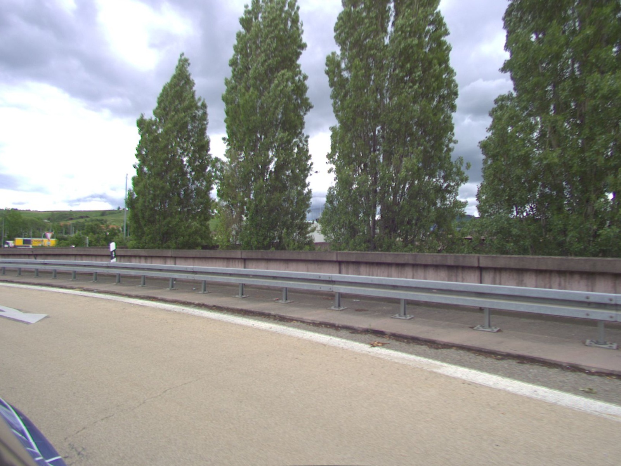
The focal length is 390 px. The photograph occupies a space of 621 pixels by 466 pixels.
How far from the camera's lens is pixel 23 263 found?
47.8 ft

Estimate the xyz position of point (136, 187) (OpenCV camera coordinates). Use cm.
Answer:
(-1274, -326, 2913)

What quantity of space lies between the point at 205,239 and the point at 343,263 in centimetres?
2344

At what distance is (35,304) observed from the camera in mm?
9132

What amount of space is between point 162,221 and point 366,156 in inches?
627

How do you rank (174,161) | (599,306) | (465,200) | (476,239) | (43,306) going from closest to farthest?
(599,306)
(43,306)
(476,239)
(465,200)
(174,161)

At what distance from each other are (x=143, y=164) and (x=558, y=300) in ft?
92.9

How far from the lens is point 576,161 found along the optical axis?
9987mm

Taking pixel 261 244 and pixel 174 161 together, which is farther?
pixel 174 161

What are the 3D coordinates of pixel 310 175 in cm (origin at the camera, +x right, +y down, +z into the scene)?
(4, -359, 2486)

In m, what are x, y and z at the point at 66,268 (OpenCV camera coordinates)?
(-7.89, 1.12, 12.95)

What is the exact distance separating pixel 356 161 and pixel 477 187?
540cm

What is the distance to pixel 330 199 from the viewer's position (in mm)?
17966

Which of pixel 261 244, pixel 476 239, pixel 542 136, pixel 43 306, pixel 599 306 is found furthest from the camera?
pixel 261 244

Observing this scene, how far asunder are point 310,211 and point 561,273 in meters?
19.4

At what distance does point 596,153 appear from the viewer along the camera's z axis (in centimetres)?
958

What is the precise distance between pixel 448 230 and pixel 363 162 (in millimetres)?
5434

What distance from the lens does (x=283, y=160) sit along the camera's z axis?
2285 cm

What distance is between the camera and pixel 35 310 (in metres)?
8.31

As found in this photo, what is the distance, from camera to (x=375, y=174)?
17.4 meters

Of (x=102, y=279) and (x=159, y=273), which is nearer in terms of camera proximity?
(x=159, y=273)

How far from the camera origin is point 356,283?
6.46 m
